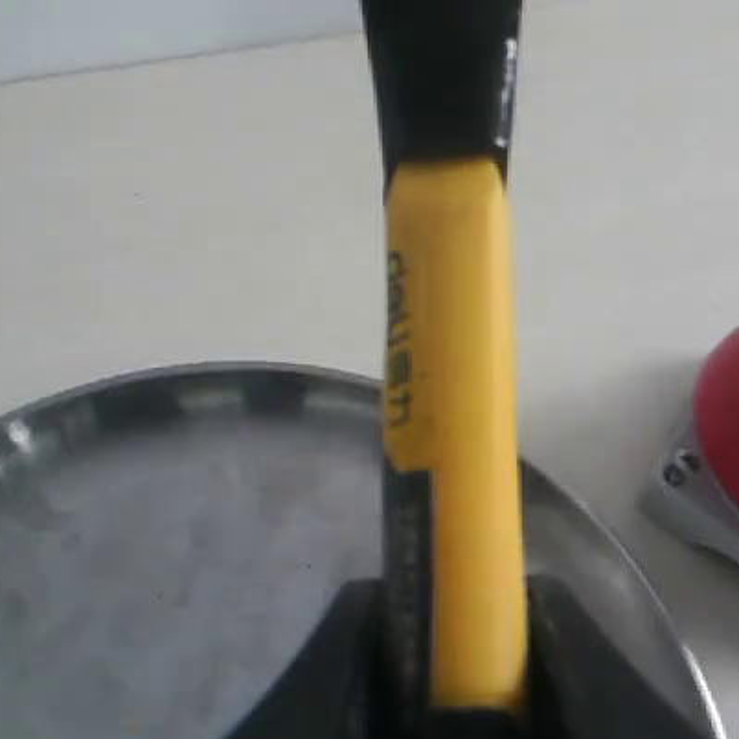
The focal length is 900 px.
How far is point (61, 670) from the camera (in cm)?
24.6
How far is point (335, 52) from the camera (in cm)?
40.5
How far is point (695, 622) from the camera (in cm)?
28.2
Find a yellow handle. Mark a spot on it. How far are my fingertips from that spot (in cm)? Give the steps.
Where the fingertips would meet: pixel (452, 641), depth ≈ 12.0 cm
Yellow handle: pixel (449, 341), depth ≈ 8.5 cm
Forward = object depth - fingertip depth = 8.5 - 12.0 = -3.5 cm
Right of the fingertips ≈ -0.1 cm
Down from the fingertips ≈ -3.7 cm
Straight-line distance = sqrt(forward^2 + right^2 + down^2) = sqrt((-3.5)^2 + (-0.1)^2 + (-3.7)^2) = 5.1 cm
